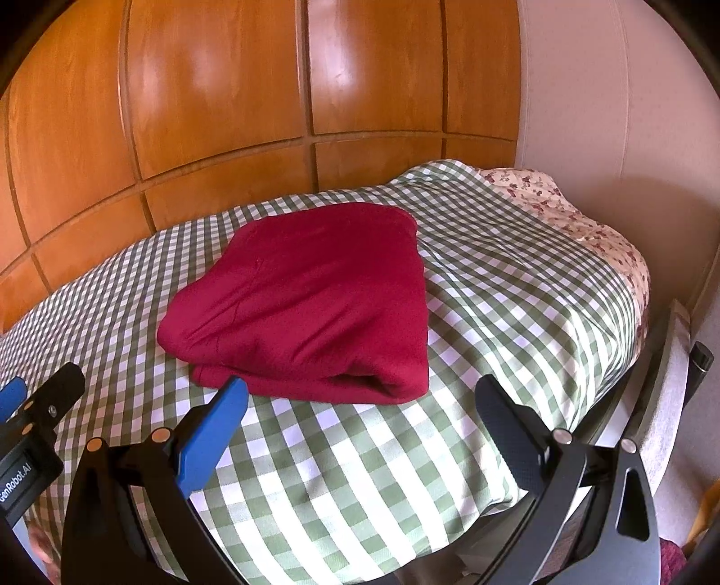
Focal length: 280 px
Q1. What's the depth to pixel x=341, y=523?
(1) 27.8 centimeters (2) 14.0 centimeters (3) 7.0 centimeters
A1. (2) 14.0 centimeters

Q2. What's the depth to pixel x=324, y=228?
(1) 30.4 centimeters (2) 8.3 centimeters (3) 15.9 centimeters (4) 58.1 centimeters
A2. (1) 30.4 centimeters

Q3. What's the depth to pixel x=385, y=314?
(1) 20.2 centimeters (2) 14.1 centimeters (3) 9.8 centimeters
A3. (1) 20.2 centimeters

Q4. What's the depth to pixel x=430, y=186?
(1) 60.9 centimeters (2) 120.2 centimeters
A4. (1) 60.9 centimeters

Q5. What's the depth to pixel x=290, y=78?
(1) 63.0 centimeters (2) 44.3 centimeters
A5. (2) 44.3 centimeters

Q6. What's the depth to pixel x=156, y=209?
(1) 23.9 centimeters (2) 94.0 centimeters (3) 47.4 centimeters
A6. (3) 47.4 centimeters

